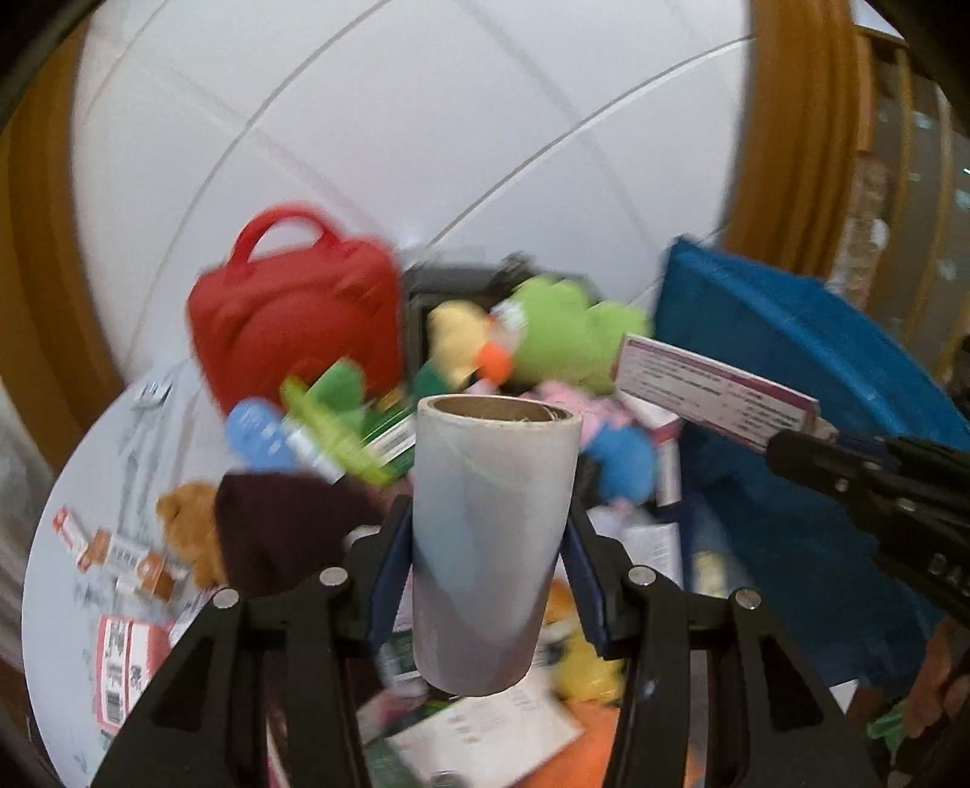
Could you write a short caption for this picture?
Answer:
A robot gripper holds a pale roll above a round table cluttered with plush toys, boxes and packets.
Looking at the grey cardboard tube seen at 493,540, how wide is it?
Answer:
Edge to edge, the grey cardboard tube seen at 493,540 spans 0.042 m.
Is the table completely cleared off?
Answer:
No, it is piled with many different items.
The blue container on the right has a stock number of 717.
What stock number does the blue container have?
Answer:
717
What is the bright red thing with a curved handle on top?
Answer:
A small carrying case
